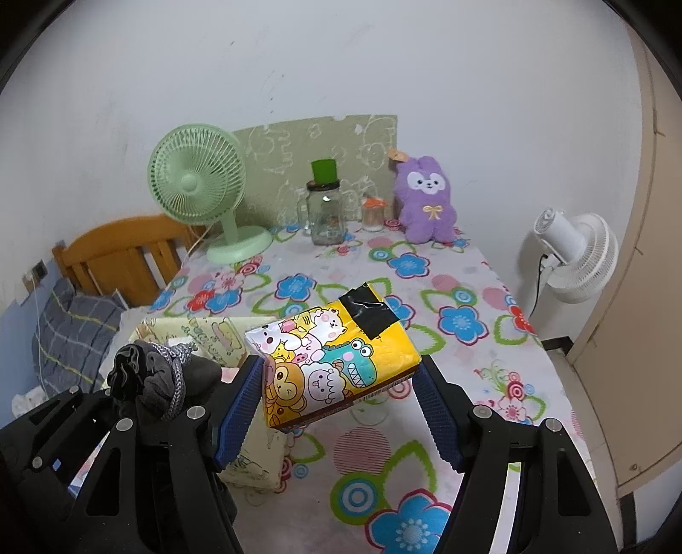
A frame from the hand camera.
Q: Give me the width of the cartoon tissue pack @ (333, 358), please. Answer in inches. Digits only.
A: 2.7
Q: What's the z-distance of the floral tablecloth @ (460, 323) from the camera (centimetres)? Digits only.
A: 36.2
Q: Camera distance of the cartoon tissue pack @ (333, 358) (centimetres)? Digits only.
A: 11.2
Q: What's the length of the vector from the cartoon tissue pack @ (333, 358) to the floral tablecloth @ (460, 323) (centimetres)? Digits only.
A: 31.2
